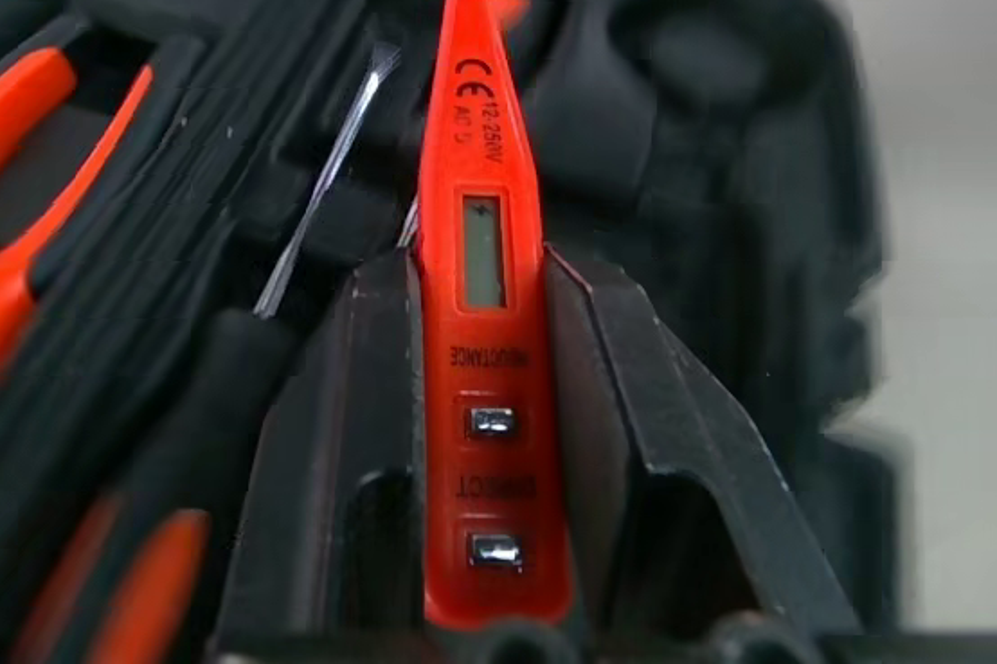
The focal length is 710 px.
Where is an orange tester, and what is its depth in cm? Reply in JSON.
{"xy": [495, 515], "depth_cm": 7.8}
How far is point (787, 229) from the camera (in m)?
0.152
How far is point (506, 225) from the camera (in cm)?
9.2
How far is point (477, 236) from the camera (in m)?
0.091
